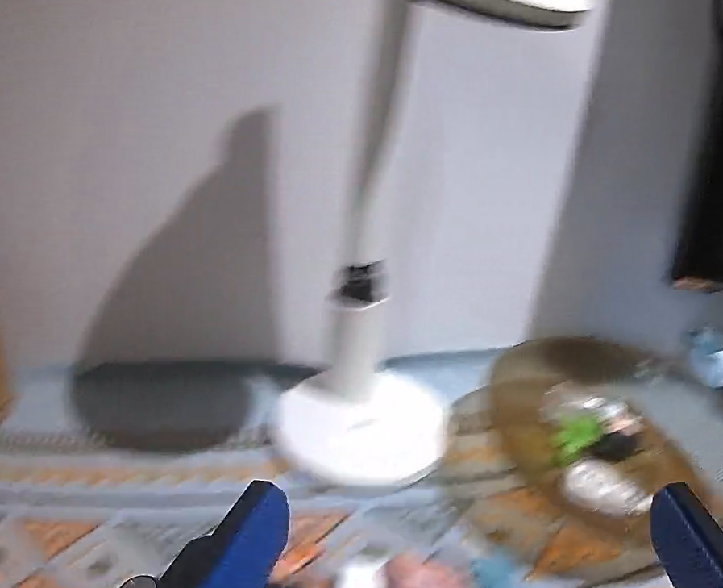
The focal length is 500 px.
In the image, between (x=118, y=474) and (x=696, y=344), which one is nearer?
(x=118, y=474)

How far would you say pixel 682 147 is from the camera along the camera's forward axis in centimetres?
46.0

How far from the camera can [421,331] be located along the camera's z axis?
518mm

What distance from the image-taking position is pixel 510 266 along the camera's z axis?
0.502 meters

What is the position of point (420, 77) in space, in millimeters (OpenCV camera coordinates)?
(44, -193, 410)

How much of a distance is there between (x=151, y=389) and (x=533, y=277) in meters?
0.414

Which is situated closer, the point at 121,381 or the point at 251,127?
the point at 251,127

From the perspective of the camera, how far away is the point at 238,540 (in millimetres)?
88

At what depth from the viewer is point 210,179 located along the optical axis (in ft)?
1.393

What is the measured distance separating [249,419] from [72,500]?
0.595 feet

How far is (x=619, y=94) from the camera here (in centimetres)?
43.2

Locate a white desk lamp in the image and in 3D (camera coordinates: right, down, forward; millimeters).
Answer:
[358,425], at (-5, 112, 418)

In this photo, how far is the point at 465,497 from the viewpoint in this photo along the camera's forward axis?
0.365m

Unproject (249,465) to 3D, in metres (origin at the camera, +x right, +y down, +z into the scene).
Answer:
(-0.097, 0.137, 0.386)

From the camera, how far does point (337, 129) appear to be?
0.423 metres

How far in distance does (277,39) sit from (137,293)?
0.264 meters

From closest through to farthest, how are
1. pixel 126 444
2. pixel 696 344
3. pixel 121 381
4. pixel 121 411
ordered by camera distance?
pixel 126 444 → pixel 121 411 → pixel 121 381 → pixel 696 344

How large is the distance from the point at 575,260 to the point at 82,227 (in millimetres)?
511
